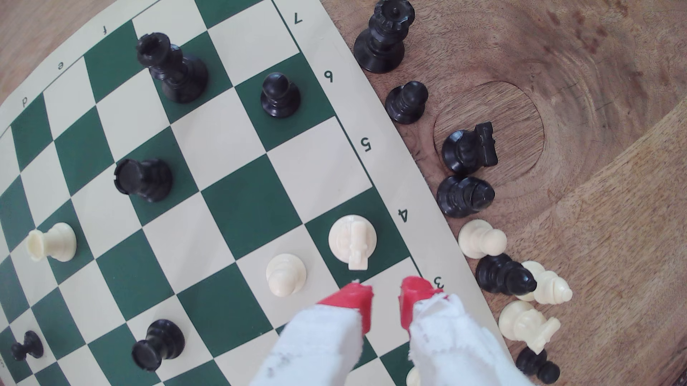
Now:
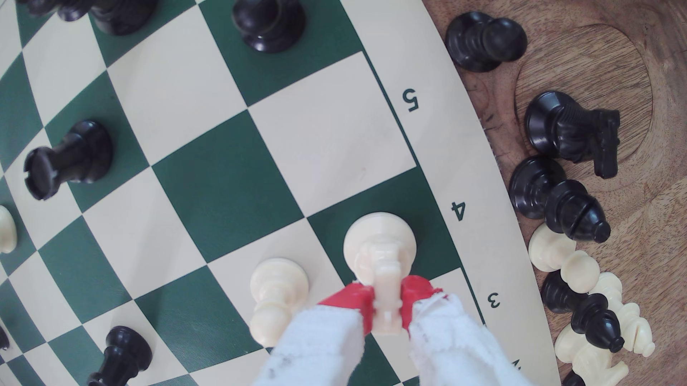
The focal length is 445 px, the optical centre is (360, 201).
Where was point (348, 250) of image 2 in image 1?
[331, 244]
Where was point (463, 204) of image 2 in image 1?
[405, 210]
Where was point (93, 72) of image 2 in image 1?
[160, 126]
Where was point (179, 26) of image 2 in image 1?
[221, 100]
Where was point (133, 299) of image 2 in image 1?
[175, 294]
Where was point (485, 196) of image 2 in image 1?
[420, 204]
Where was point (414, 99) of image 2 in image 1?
[368, 143]
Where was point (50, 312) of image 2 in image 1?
[97, 314]
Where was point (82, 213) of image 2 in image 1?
[142, 227]
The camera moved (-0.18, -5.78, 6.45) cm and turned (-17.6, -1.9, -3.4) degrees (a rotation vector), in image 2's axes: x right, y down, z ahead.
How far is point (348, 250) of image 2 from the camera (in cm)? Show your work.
Match in image 1: (331, 244)
Lens distortion: small
Corrected for the turn = (331, 244) rotated by (17.6, 1.9, 3.4) degrees = (347, 104)
Parallax in y = 104 − 250 = -146 px
Pixels from centre = 104 − 201 = -97 px
Depth = (focal length × move down − pixels from centre × move ahead) ÷ parallax = (445 × (-5.78) − (-97) × 6.45) ÷ (-146) = (-2572.1 − (-625.65)) ÷ (-146) = -1946.45 ÷ (-146) = 13.3 cm
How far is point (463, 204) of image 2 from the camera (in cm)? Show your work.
Match in image 1: (405, 210)
Lens distortion: small
Corrected for the turn = (405, 210) rotated by (17.6, 1.9, 3.4) degrees = (426, 73)
Parallax in y = 73 − 204 = -131 px
Pixels from centre = 73 − 201 = -128 px
Depth = (focal length × move down − pixels from centre × move ahead) ÷ parallax = (445 × (-5.78) − (-128) × 6.45) ÷ (-131) = (-2572.1 − (-825.6)) ÷ (-131) = -1746.5 ÷ (-131) = 13.3 cm
